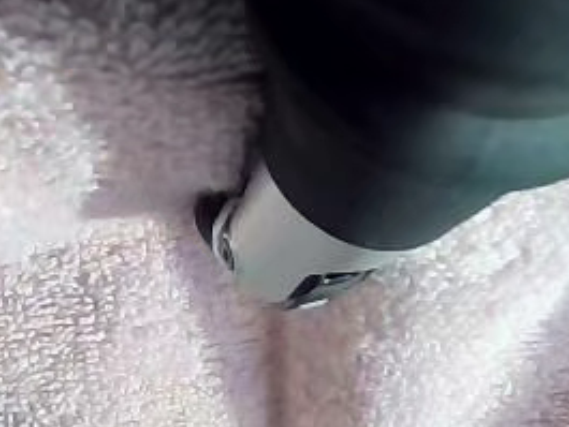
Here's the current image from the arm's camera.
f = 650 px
depth to the spot at pixel column 164, row 37: 89mm
depth of the spot at pixel column 177, row 258: 109mm
camera-to-spot at pixel column 127, row 129 distance: 92mm
the spot at pixel column 518, row 123 depth: 67mm
